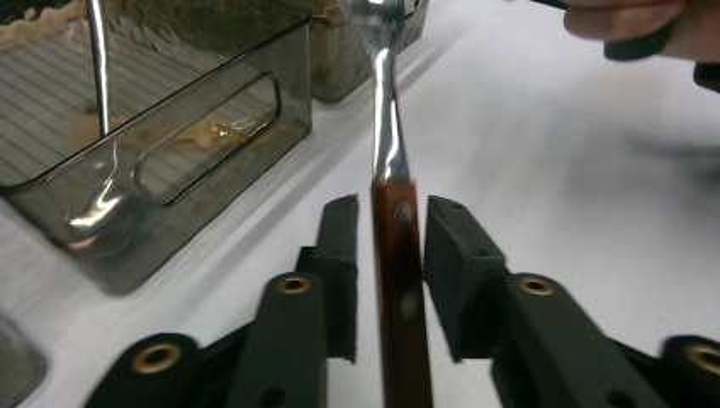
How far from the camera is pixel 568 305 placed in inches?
2.51

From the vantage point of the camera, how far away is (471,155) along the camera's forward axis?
0.806 ft

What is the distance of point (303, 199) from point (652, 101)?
0.984 feet

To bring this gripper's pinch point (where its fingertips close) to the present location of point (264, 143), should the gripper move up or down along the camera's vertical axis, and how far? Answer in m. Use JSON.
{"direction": "up", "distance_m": 0.041}

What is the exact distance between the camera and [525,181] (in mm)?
235

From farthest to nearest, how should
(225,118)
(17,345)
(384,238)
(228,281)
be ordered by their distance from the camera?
(225,118), (228,281), (17,345), (384,238)

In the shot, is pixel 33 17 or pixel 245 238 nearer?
pixel 245 238

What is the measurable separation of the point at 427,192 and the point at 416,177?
1.3 cm

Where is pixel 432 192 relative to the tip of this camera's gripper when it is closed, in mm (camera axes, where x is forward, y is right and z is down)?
(109, 34, -14)

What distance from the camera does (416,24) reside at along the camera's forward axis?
317 millimetres

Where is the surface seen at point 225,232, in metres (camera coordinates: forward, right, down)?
(0.195, -0.072, 0.015)

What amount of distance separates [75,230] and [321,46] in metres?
0.167

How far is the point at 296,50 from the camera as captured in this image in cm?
19.2

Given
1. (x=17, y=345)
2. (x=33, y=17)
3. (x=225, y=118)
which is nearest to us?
(x=17, y=345)

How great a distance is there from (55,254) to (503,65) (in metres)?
0.339

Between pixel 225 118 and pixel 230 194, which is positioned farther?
pixel 225 118

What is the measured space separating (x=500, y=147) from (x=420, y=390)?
0.207 m

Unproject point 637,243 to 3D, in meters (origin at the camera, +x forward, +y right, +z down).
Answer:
(0.210, 0.160, 0.023)

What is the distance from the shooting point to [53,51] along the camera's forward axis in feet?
0.933

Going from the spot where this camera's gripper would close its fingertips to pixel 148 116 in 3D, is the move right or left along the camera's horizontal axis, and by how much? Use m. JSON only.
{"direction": "left", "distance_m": 0.087}

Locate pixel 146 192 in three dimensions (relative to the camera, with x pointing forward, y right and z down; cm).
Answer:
(15.1, -8.8, -0.5)

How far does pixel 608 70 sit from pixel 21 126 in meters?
0.454

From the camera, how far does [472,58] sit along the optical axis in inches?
12.61

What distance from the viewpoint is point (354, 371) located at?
15.8cm

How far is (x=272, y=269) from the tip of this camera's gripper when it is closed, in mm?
92

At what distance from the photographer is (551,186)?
23.4 centimetres

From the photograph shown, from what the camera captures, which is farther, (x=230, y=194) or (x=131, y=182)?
(x=230, y=194)
